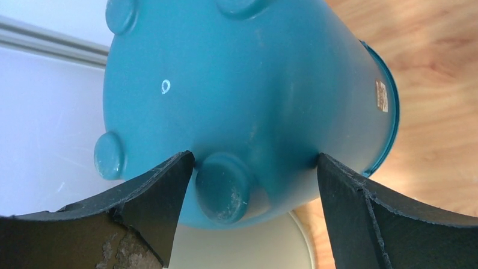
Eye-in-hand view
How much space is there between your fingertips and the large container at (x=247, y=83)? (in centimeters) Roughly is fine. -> 4 cm
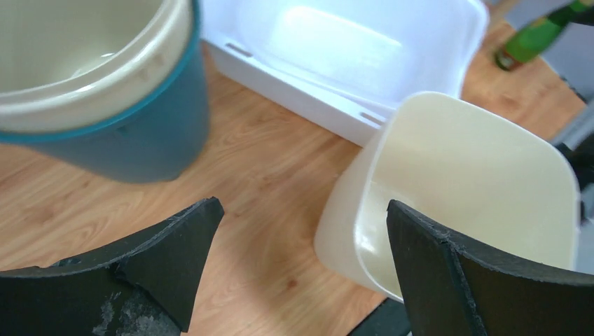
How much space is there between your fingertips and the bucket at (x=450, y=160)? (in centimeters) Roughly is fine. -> 30 cm
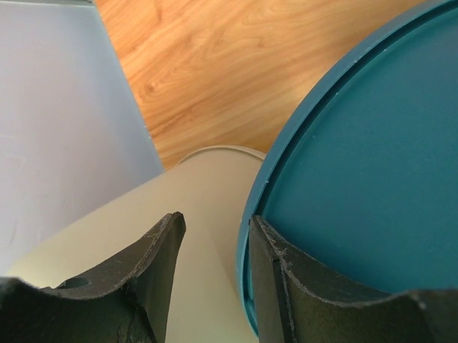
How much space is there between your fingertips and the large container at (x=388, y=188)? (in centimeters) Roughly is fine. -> 7 cm
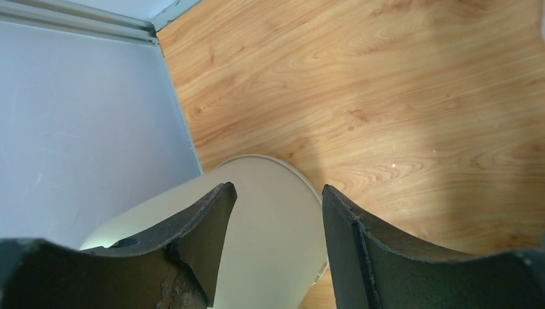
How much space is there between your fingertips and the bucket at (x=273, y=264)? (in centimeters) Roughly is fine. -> 16 cm
